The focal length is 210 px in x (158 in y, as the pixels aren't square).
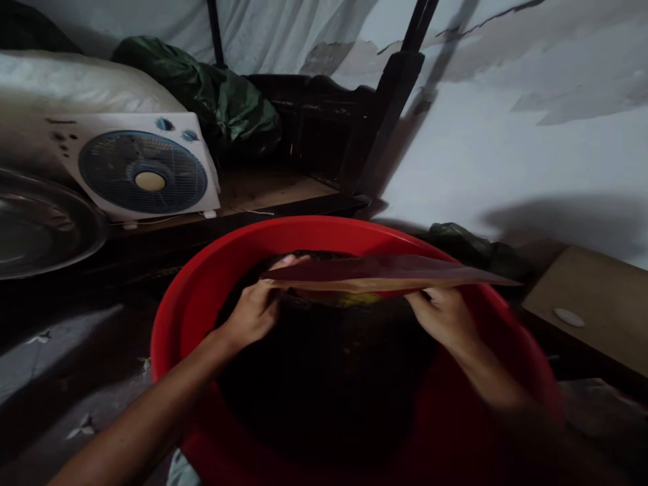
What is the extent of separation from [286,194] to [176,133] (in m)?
0.504

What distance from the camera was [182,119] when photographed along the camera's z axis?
44.9 centimetres

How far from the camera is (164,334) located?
0.953 feet

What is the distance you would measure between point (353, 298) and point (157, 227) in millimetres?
665

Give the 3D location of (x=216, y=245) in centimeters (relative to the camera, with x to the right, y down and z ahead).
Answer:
(-23.9, 0.9, 43.8)

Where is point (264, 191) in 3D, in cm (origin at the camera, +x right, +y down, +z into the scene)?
(-27.0, -30.9, 92.2)

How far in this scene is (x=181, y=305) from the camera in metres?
0.340

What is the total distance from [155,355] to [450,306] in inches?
15.62

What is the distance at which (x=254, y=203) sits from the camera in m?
0.793

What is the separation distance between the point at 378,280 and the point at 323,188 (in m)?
0.892

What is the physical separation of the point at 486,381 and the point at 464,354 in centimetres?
3.6

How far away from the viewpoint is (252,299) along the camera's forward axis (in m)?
0.234

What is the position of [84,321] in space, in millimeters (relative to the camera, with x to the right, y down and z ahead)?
(-1097, 482, 794)

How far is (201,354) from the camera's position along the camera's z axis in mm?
230

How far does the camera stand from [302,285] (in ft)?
0.530

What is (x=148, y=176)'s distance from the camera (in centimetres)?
46.7

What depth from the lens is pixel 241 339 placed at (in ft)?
0.771

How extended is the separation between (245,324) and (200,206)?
0.584m
